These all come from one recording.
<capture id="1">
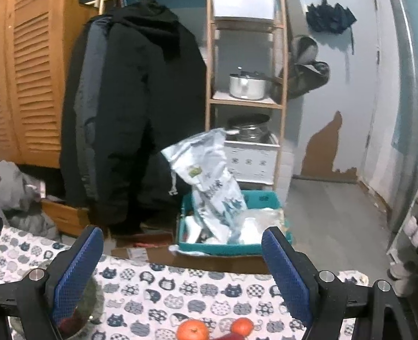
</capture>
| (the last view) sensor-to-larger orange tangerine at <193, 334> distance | 32.8 cm. |
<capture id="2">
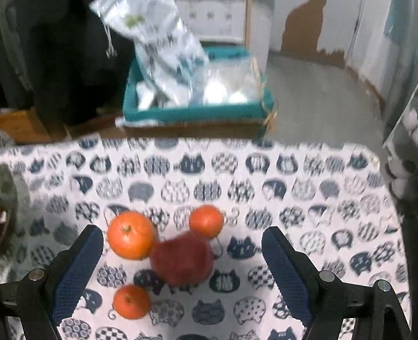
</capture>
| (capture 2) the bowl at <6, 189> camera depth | 31.4 cm. |
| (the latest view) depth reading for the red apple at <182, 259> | 22.2 cm. |
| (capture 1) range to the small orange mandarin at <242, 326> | 35.8 cm. |
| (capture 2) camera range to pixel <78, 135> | 78.1 cm. |
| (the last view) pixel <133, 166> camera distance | 34.6 cm. |
